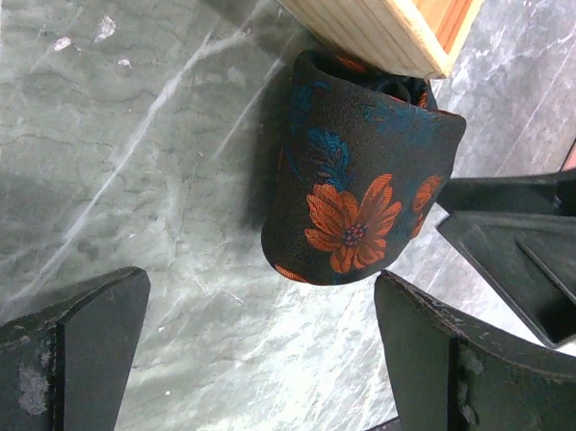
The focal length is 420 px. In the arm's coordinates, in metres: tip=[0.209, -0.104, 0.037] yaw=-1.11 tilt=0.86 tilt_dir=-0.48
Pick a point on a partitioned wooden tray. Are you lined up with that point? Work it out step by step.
Partitioned wooden tray: at (400, 31)
Spot straight below the gripper: (207, 247)
Offset right in the image ≈ 0.047 m
Offset up in the image ≈ 0.081 m
Image right, in the arm's axes = (cos(yaw), sin(yaw)) = (cos(-1.11), sin(-1.11)) = (0.445, -0.896)
Image up, in the arm's axes = (-sin(yaw), cos(yaw)) = (0.896, 0.445)
Move = offset right * image right + offset up * image up = 0.047 * (0.445, -0.896) + 0.081 * (0.896, 0.445) = (0.093, -0.006) m
Target = tip + move = (0.209, -0.104) + (0.093, -0.006) = (0.302, -0.110) m
Distance to move = sqrt(0.093^2 + (-0.006)^2) = 0.093 m
Lined up (within 0.02 m)? 0.093 >= 0.02, so no
